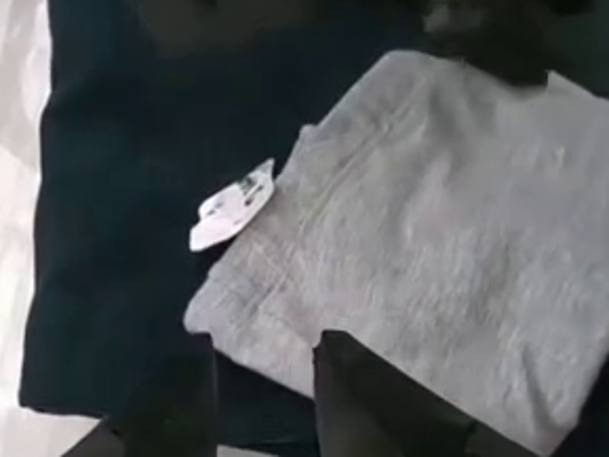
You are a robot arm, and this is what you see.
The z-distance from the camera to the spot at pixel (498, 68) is 20.2 centimetres.
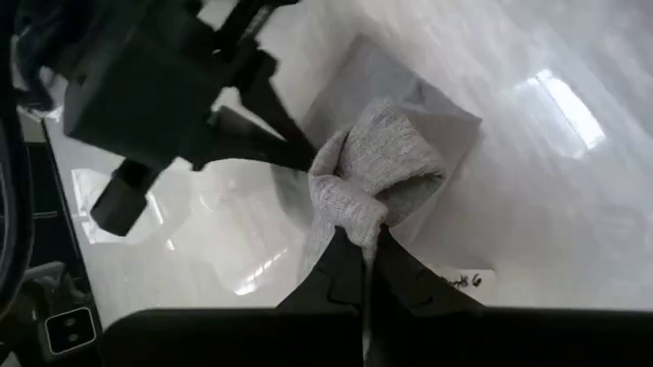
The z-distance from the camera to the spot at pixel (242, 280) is 27.8 centimetres.
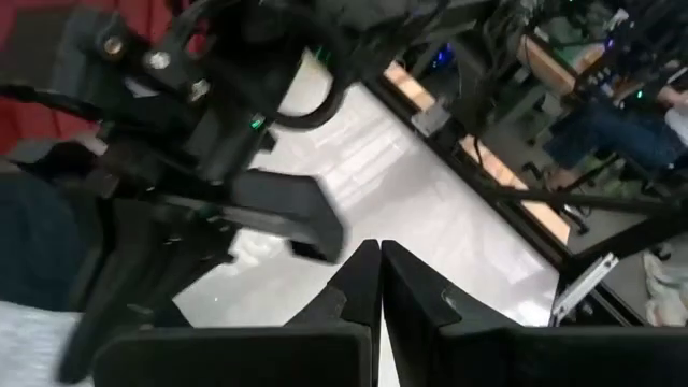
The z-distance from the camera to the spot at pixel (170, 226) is 14.4 centimetres.
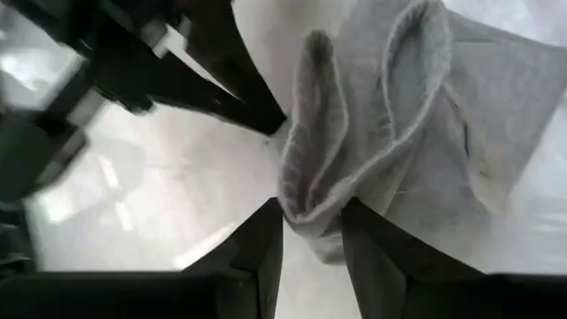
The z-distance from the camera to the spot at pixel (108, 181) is 28.9 centimetres.
